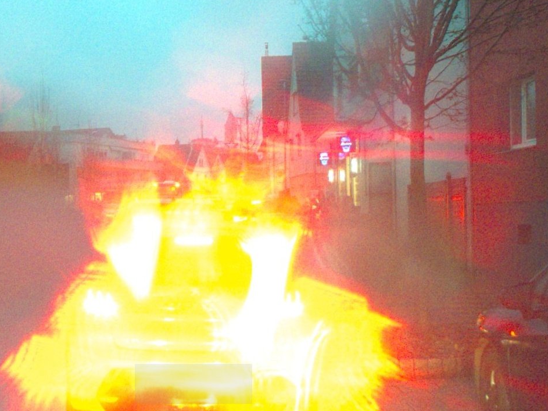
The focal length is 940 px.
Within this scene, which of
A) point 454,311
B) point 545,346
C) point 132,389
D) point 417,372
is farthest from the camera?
point 454,311

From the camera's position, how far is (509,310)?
5892 mm

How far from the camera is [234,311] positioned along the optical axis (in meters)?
5.93

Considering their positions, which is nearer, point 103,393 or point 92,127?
point 103,393

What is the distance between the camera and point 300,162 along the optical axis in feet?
173

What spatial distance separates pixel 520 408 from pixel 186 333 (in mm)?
2050

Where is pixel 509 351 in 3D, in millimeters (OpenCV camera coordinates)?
(1419, 841, 5808)

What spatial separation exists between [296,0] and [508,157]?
7752mm

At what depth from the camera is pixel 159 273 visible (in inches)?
231

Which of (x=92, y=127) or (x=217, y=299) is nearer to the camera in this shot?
(x=217, y=299)

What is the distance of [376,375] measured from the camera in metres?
8.63

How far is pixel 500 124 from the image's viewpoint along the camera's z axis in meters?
17.7

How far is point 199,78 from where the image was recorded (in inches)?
231

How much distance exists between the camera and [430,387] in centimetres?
857

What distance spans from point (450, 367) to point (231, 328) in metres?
3.35

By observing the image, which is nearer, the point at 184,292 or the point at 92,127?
the point at 184,292

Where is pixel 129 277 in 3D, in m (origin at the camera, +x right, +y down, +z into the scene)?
(-0.92, 0.44, 5.95)

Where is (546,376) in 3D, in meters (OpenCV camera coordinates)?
(1.48, 0.89, 5.25)

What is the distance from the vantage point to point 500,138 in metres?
17.7

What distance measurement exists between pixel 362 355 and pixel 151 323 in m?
3.94

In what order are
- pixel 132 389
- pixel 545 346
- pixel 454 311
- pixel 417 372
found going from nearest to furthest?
pixel 545 346, pixel 132 389, pixel 417 372, pixel 454 311

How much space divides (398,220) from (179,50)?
62.9ft

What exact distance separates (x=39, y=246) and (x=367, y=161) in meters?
11.5
